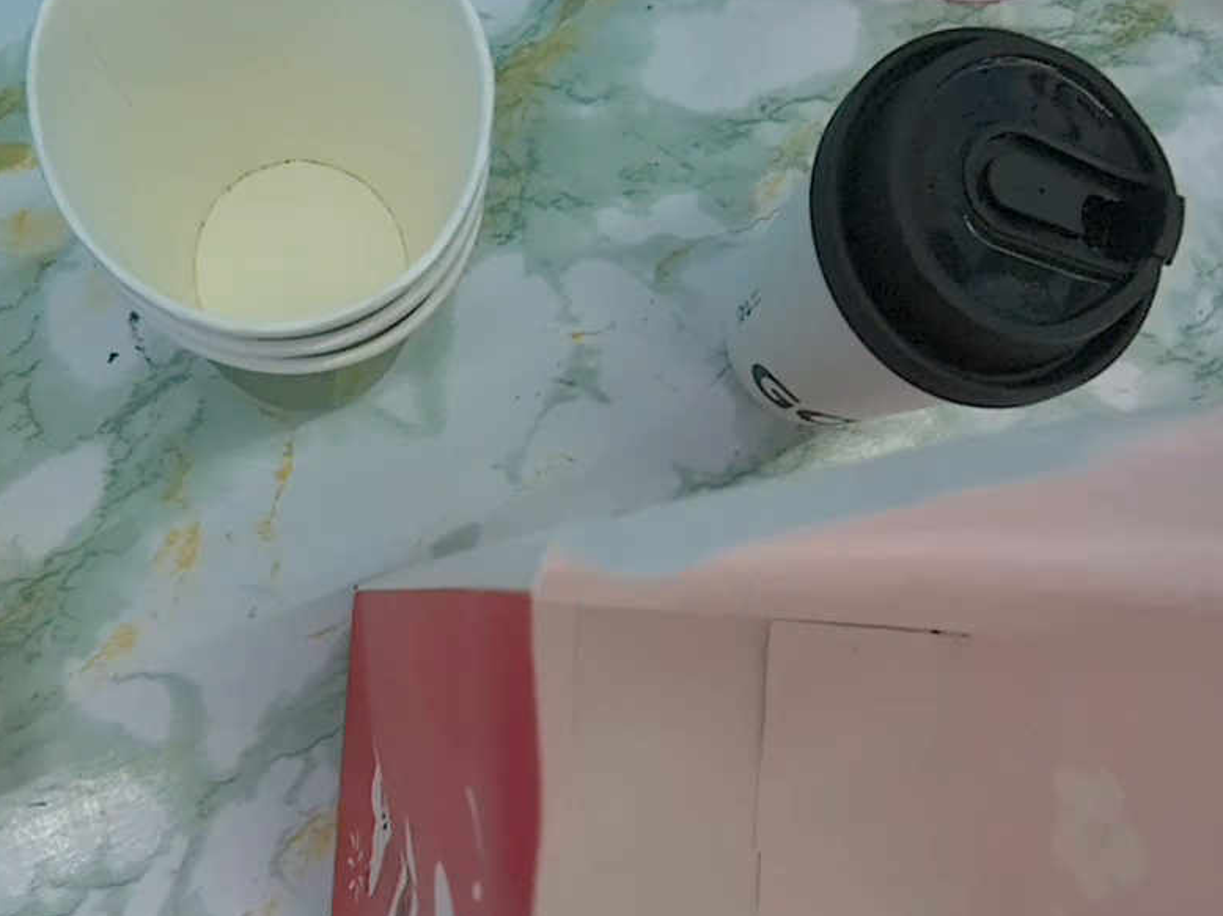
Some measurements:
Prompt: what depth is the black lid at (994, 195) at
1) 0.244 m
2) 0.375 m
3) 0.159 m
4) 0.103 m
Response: 1) 0.244 m

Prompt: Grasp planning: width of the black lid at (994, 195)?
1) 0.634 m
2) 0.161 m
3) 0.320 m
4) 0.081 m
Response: 4) 0.081 m

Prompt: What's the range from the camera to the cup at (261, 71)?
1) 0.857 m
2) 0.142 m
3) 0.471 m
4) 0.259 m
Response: 4) 0.259 m

